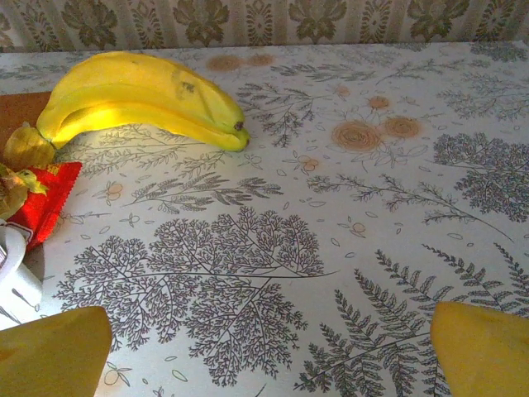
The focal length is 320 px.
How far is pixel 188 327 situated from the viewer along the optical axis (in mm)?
169

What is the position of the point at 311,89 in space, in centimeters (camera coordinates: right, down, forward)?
(4.4, -10.6, 31.6)

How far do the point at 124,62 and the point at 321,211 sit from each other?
177mm

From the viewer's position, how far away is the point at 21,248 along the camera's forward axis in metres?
0.157

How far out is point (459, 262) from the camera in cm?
18.8

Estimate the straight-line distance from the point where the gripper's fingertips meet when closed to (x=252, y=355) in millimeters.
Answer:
79

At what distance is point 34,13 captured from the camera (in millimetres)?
399

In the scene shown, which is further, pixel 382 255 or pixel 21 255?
pixel 382 255

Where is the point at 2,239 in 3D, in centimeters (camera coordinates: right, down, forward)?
(-13.1, 2.0, 15.7)

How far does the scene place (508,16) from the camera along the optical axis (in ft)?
1.252

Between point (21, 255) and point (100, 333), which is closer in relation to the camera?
point (100, 333)

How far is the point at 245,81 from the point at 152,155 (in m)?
0.133

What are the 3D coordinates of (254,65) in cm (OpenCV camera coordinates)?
(-1.4, -14.4, 35.1)

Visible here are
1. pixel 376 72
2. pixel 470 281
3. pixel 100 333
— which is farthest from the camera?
pixel 376 72

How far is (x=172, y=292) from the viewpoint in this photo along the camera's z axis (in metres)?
0.182

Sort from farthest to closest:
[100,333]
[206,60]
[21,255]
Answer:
1. [206,60]
2. [21,255]
3. [100,333]

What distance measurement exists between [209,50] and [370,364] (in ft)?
1.187

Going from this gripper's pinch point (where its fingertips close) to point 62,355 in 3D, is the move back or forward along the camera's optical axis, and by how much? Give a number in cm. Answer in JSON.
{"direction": "back", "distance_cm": 2.0}

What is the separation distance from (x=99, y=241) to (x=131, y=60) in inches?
5.10

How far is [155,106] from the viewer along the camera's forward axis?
0.245 metres

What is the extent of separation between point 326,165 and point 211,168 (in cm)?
8.8

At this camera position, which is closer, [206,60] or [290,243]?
[290,243]

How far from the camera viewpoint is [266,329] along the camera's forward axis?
167mm

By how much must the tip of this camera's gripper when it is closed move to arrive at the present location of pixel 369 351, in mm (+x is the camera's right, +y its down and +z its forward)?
(49, 40, 65)

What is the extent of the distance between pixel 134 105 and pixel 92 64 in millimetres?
39

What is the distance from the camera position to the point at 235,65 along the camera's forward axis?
0.353 meters

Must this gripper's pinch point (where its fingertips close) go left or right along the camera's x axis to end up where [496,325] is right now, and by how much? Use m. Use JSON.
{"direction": "right", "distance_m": 0.052}
